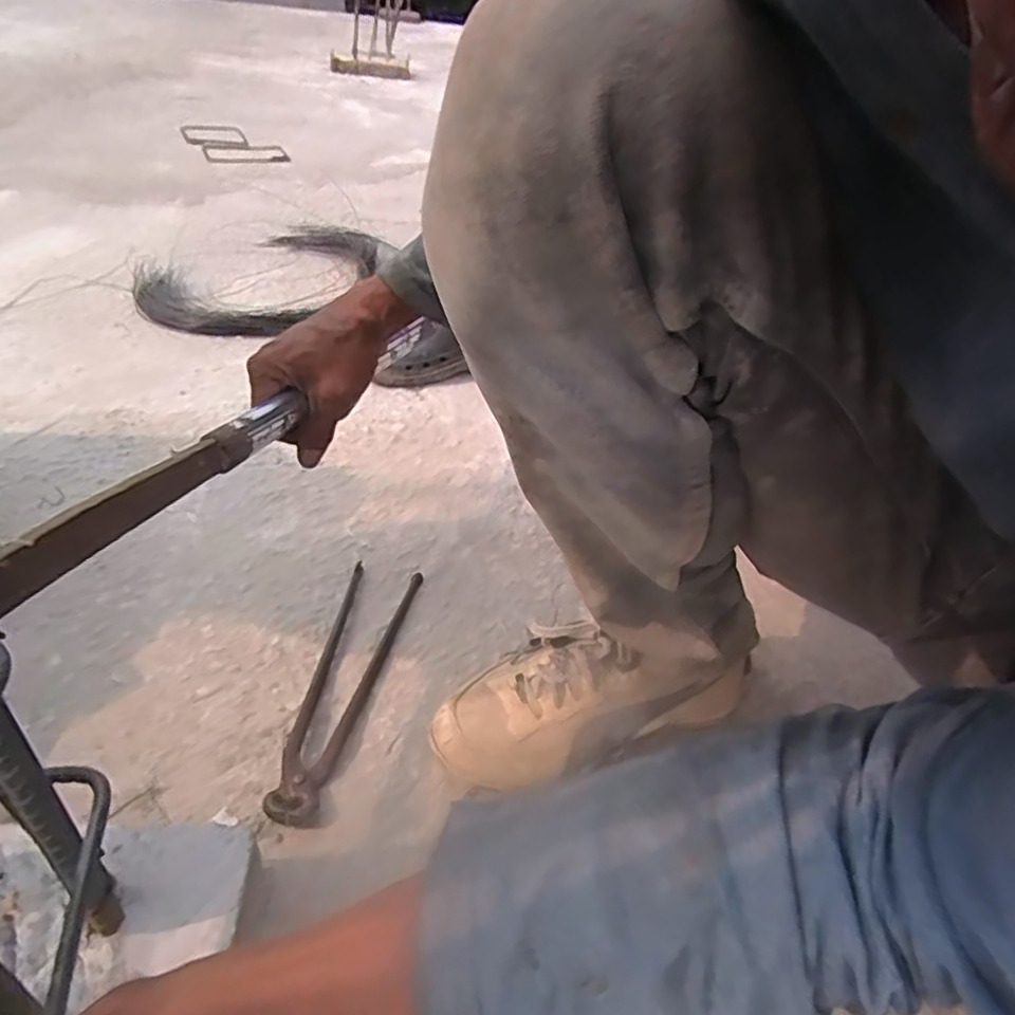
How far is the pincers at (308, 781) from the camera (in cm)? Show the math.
Edge pixels: (415, 573), (301, 827)
Real size ≈ 22.0 cm
Size in the image = √((415 - 301)² + (827 - 573)²) = 278 px
Focal length ≈ 680 px
Depth = focal length × real size / size in the image = 680 × 22.0 / 278 = 53.8 cm
